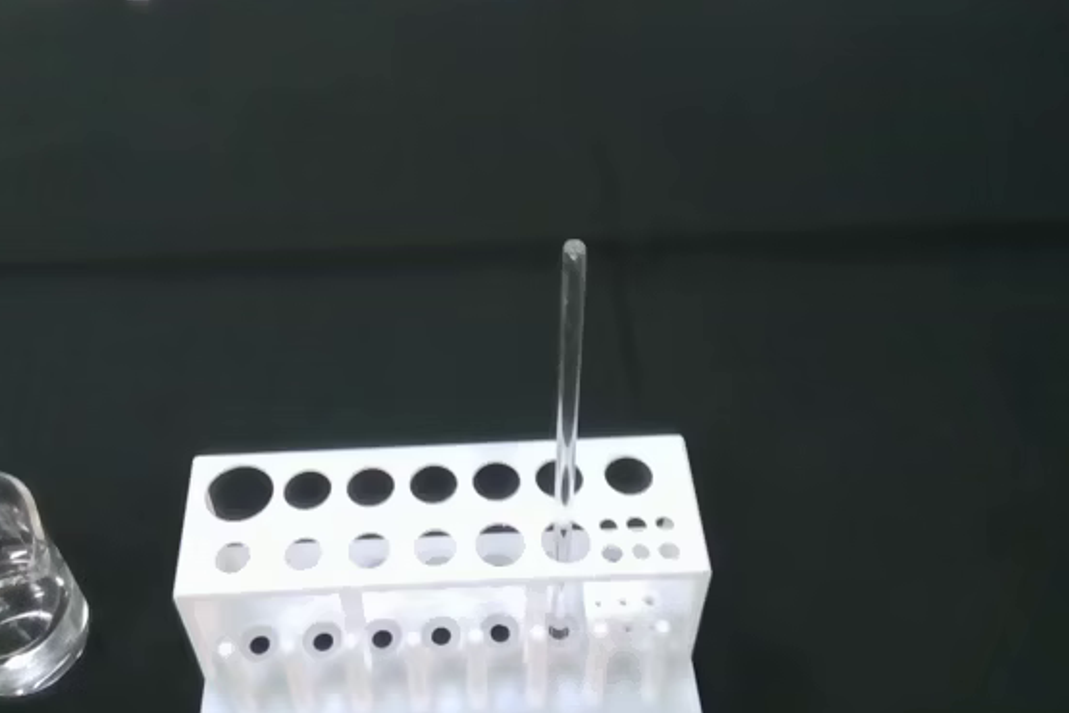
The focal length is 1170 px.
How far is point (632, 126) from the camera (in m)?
0.835
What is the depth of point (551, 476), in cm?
54.1
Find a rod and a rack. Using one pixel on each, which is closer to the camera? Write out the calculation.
Rod: pixel (571, 380), depth ≈ 44.7 cm
Rack: pixel (438, 586), depth ≈ 50.0 cm
Depths: 44.7 < 50.0
Closer: rod
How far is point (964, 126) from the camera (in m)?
0.827
